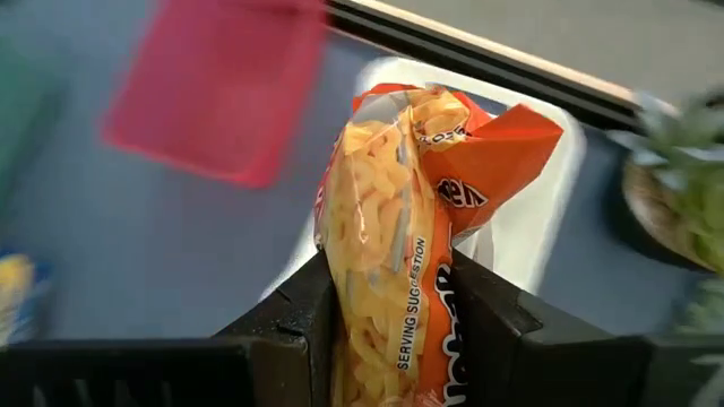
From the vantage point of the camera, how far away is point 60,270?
32.4cm

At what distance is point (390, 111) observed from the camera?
92 mm

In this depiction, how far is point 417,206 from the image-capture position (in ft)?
0.263

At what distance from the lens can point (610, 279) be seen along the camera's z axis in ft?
0.890

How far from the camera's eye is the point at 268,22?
35.4 cm

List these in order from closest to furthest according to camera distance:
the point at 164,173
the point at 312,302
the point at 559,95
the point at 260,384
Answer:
the point at 260,384 → the point at 312,302 → the point at 559,95 → the point at 164,173

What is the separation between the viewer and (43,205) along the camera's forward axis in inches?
13.40

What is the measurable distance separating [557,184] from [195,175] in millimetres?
287

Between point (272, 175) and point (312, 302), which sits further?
point (272, 175)

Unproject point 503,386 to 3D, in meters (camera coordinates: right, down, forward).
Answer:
(0.025, 0.033, 0.065)

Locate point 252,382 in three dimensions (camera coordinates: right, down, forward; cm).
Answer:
(-1.1, 1.8, 3.7)

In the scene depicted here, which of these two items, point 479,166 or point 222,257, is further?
point 222,257

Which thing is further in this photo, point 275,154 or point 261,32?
point 261,32

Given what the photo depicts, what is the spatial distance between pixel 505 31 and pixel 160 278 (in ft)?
1.204

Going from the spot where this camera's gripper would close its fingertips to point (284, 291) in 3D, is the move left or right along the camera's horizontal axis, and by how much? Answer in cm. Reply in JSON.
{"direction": "left", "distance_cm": 2.6}

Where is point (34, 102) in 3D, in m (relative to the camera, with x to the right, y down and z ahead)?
(-0.299, -0.090, 0.336)

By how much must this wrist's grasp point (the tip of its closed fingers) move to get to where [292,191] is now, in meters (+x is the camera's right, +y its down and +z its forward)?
(-0.069, -0.026, 0.208)

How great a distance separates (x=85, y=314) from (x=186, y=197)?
0.425ft

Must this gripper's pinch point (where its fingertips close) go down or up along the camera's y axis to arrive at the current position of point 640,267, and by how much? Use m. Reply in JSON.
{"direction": "down", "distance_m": 0.031}

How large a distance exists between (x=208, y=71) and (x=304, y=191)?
155mm

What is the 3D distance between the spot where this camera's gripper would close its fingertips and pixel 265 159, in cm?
20.1

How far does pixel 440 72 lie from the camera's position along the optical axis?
24.2cm

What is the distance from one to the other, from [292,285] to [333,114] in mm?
266

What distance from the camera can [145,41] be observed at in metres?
0.289

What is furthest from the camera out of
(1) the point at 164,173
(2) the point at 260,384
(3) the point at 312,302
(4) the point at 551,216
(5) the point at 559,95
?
(1) the point at 164,173

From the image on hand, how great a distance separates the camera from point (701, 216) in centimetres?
20.9
